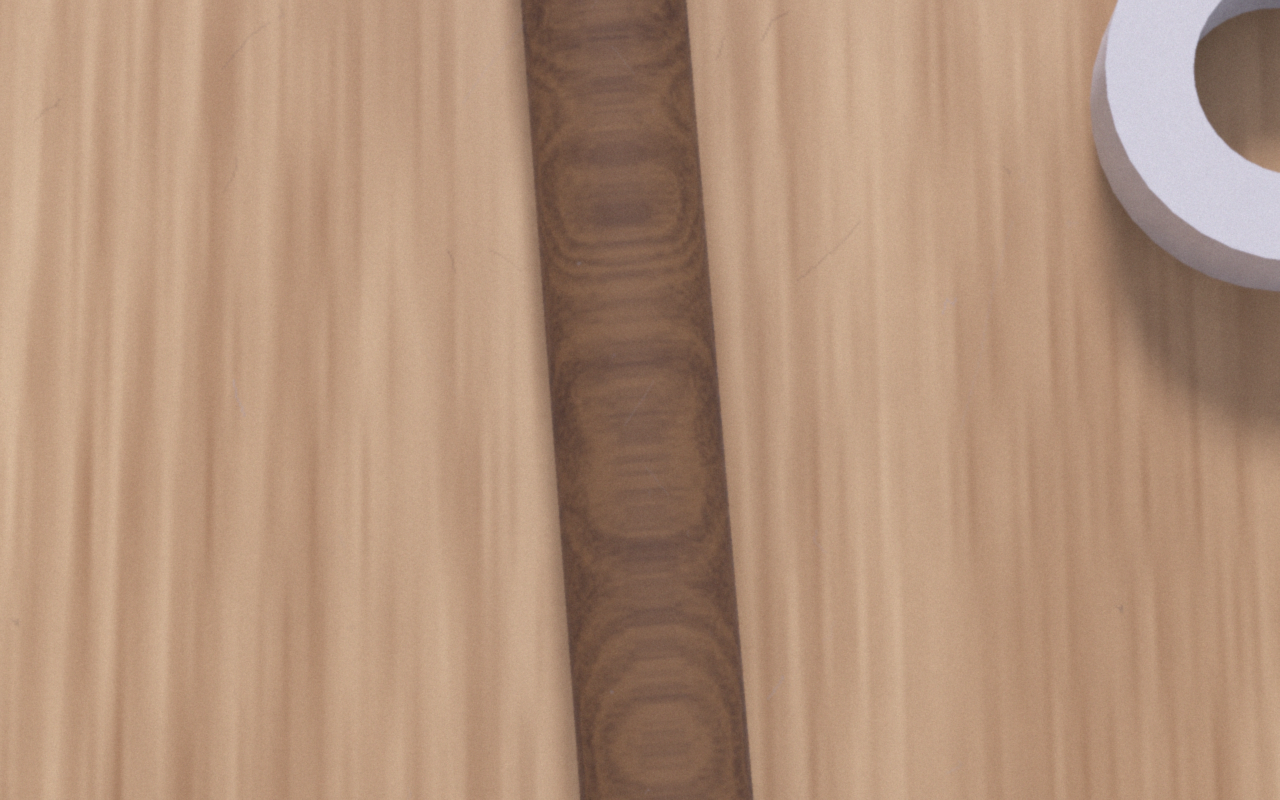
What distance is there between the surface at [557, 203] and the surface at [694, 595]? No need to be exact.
6 centimetres
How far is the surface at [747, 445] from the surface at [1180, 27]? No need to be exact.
It comes to 9 centimetres.
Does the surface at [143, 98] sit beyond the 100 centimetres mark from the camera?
Nope
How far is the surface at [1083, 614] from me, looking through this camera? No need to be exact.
I'd estimate 53 centimetres.
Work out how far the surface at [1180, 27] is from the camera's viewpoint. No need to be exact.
53 centimetres.
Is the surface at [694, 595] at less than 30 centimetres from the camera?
Nope
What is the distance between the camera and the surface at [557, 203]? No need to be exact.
Roughly 52 centimetres from the viewpoint.
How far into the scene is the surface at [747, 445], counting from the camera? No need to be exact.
54 centimetres or so.
